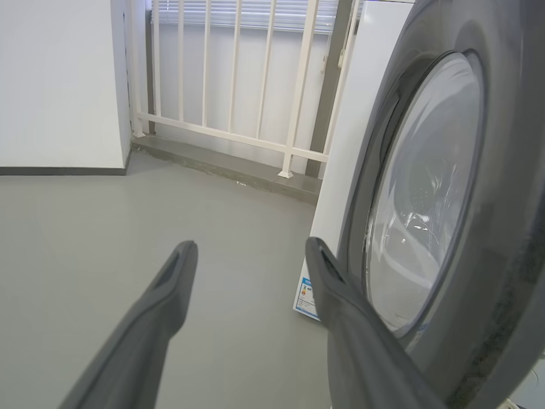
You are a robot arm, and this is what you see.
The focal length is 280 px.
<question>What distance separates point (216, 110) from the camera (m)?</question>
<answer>1.33</answer>
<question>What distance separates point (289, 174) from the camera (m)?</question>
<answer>1.32</answer>
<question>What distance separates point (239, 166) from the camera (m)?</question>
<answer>1.37</answer>
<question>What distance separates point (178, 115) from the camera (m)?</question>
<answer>1.42</answer>
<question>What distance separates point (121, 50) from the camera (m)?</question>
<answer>1.17</answer>
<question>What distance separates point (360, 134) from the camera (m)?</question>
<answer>0.49</answer>
